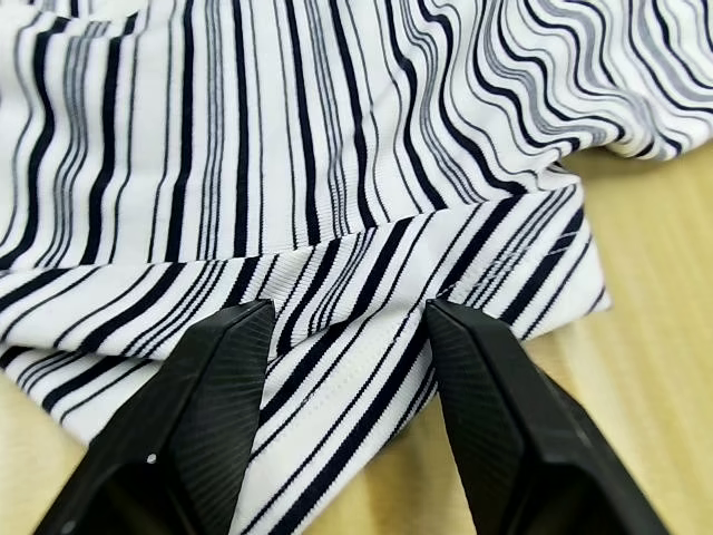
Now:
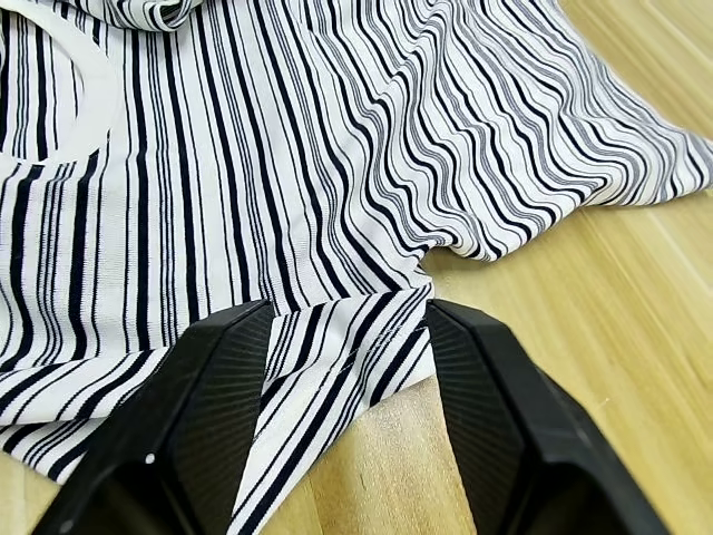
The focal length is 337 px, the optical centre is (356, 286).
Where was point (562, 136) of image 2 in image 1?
out of view
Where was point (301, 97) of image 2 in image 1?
out of view
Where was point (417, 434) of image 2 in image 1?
hidden
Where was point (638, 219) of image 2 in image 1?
out of view
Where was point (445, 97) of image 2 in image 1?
out of view
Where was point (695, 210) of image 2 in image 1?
out of view
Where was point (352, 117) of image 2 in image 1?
out of view
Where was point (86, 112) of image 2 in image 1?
out of view
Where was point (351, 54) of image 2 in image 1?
out of view
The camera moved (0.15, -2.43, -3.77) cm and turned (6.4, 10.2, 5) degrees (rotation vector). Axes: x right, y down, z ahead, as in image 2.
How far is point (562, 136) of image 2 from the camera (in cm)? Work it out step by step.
Match in image 1: out of view, so can't triangulate
Estimated depth ~ 20.1 cm
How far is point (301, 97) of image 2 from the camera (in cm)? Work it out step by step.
Match in image 1: out of view, so can't triangulate
Estimated depth ~ 18.4 cm
